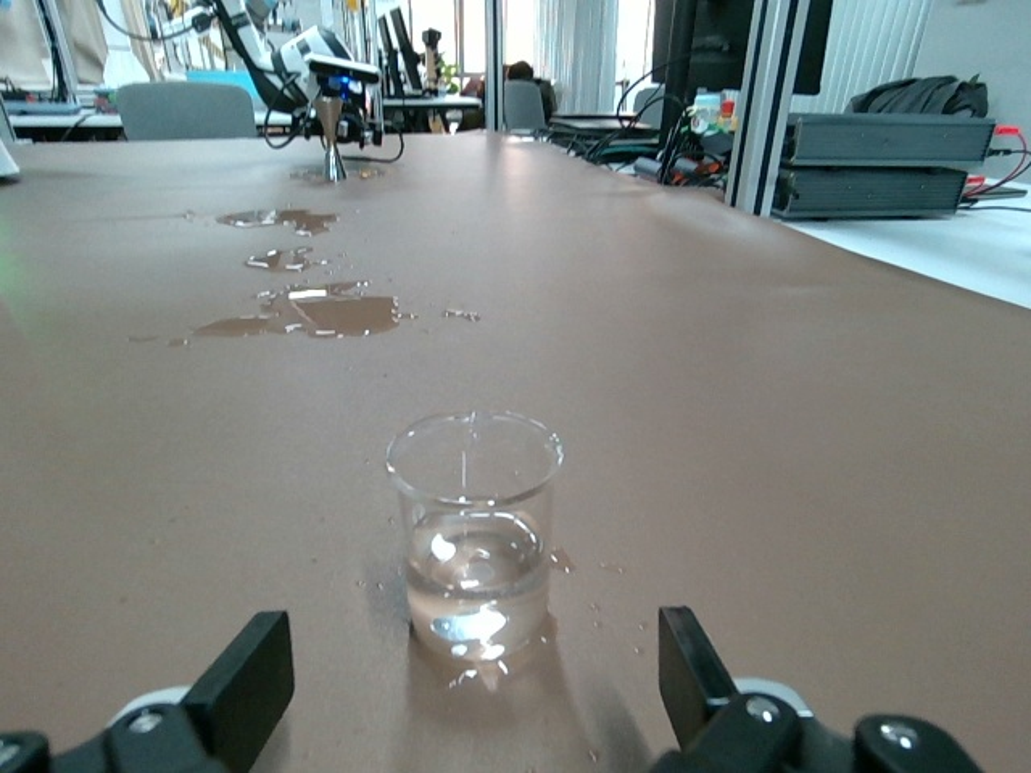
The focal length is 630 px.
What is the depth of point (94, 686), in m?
0.18
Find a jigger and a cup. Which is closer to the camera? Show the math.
Jigger: pixel (327, 105), depth ~ 92.9 cm
Cup: pixel (471, 474), depth ~ 27.4 cm
Compare the depths: 27.4 < 92.9
Closer to the camera: cup
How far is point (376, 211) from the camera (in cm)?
77.2
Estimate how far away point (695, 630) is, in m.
0.13
